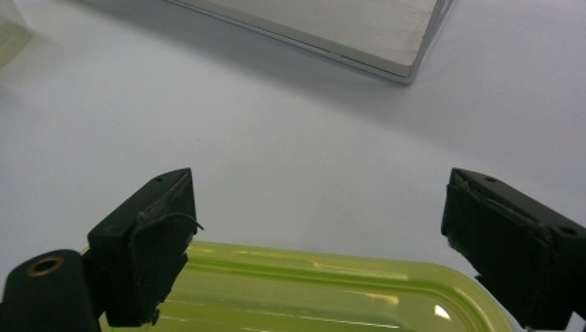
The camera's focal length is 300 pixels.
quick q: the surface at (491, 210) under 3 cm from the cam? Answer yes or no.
no
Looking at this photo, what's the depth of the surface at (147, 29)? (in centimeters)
Approximately 26.2 cm.
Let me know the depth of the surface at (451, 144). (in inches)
It's about 7.4 in away.
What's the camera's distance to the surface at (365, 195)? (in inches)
That's 6.8 in.
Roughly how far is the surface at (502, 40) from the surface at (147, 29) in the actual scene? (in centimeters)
Around 29.4 cm.
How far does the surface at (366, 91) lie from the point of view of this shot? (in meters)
The surface at (366, 91) sits about 0.212 m away.
